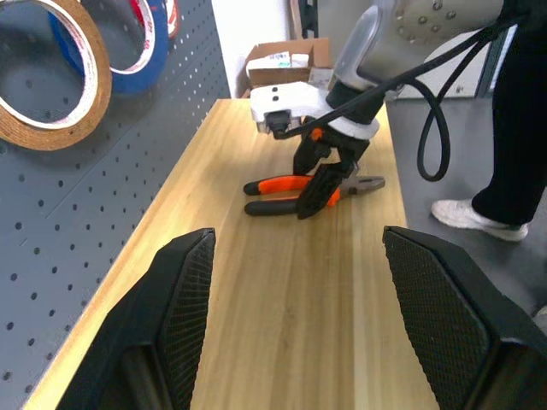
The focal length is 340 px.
1. The pliers @ (294,185): more than 20 centimetres from the lens or not?
Yes
2. Is distance camera to the surface at (195,306) smaller than 20 centimetres?
Yes
3. How far away from the viewer does the surface at (281,286) sit in cm?
29.3 centimetres
4. Between the surface at (327,346) and the pliers @ (294,185), what's the distance in cm?
18.4 centimetres
